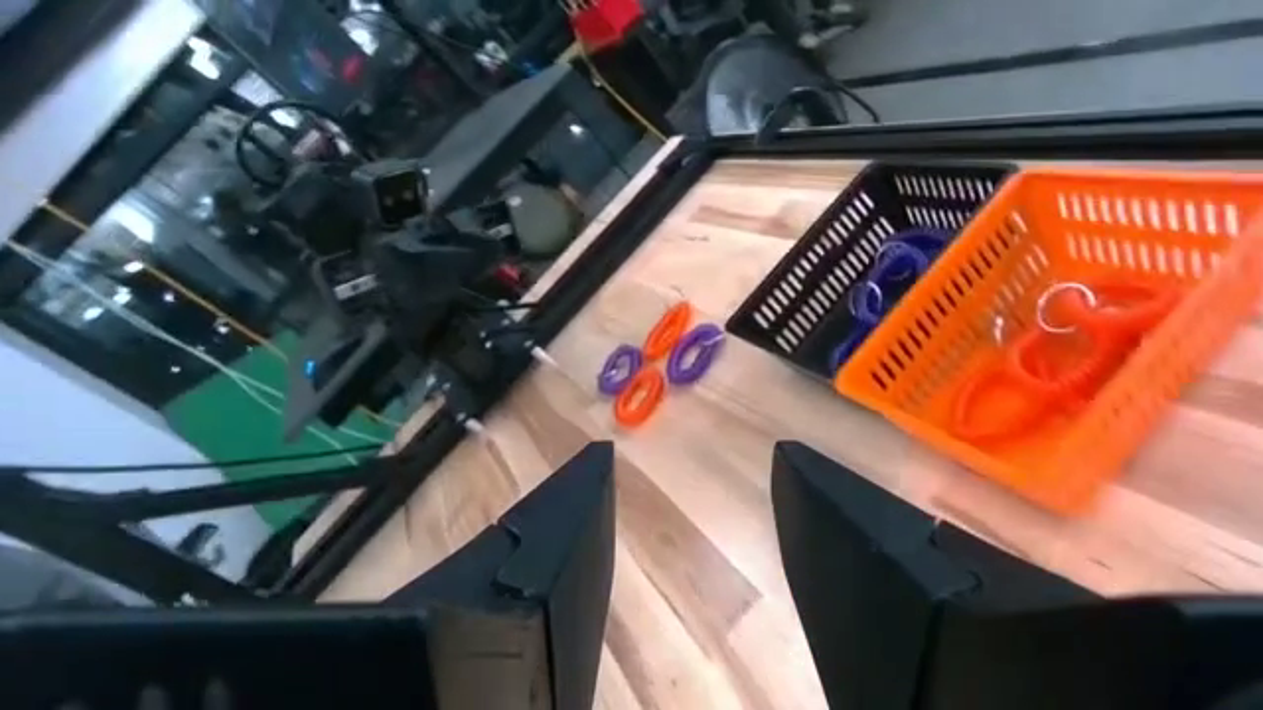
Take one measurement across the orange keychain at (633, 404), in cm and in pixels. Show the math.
Physical span ~ 5.1 cm
Edges: (617, 421), (661, 376)
Apparent span = sqrt((661 - 617)**2 + (421 - 376)**2) = 63 px
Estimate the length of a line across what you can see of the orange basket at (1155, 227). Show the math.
Physical span ~ 15.5 cm
Edges: (951, 454), (1188, 172)
Apparent span = sqrt((1188 - 951)**2 + (454 - 172)**2) = 368 px
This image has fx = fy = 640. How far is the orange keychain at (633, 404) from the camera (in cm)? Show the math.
Depth = focal length * physical span / apparent span = 640 * 5.1 / 63 = 51.8 cm
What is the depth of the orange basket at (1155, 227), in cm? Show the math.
Depth = focal length * physical span / apparent span = 640 * 15.5 / 368 = 27.0 cm
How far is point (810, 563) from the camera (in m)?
0.088
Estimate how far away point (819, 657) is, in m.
0.086
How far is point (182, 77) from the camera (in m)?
3.104
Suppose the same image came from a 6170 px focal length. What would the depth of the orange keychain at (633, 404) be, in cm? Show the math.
Depth = focal length * physical span / apparent span = 6170 * 5.1 / 63 = 499.5 cm
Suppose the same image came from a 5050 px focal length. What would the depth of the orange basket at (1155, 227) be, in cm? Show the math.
Depth = focal length * physical span / apparent span = 5050 * 15.5 / 368 = 212.7 cm
